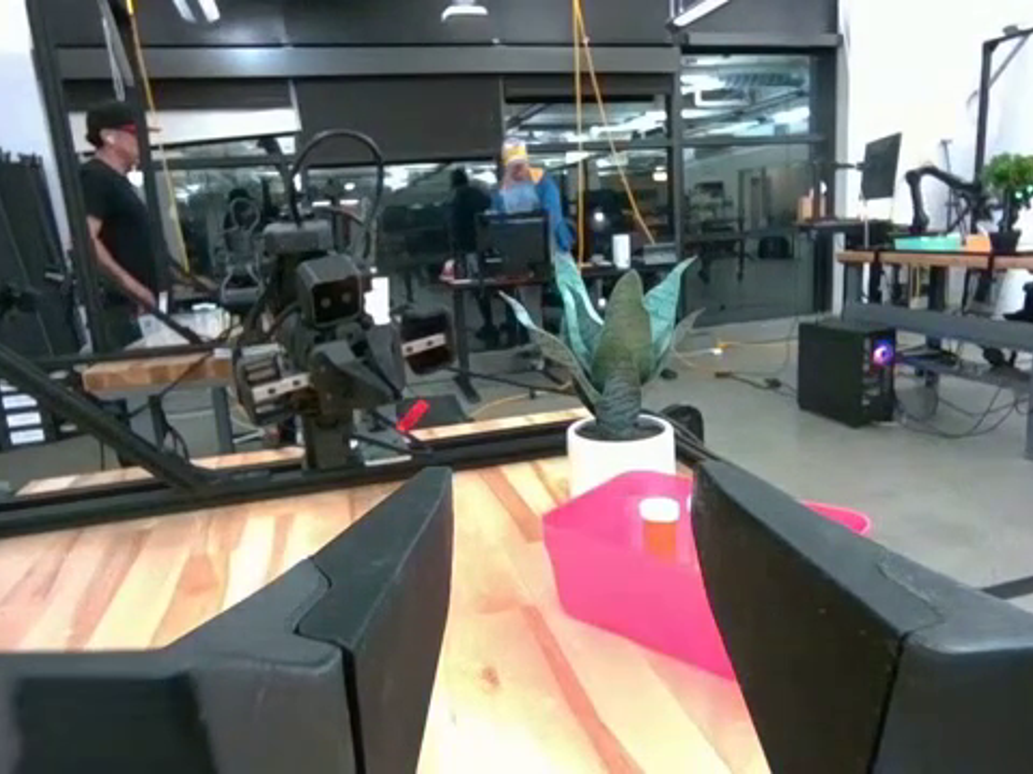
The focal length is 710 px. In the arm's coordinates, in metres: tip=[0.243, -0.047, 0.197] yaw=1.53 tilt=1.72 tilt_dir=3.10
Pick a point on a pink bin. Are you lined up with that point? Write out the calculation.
Pink bin: at (633, 592)
Spot straight below the gripper: below the picture
Error right in the picture ≈ 0.051 m
Error up in the picture ≈ 0.294 m
Picture right, in the arm's axes = (cos(yaw), sin(yaw)) = (cos(1.53), sin(1.53)) = (0.041, 0.999)
Picture up, in the arm's axes = (-sin(yaw), cos(yaw)) = (-0.999, 0.041)
Move = error right · picture right + error up · picture up = 0.051 · (0.041, 0.999) + 0.294 · (-0.999, 0.041) = (-0.292, 0.063) m
Target = tip + move = (0.243, -0.047) + (-0.292, 0.063) = (-0.049, 0.016) m
Length of the move = √((-0.292)² + 0.063²) = 0.299 m
Lined up (within 0.02 m)? 0.299 ≥ 0.02, so no
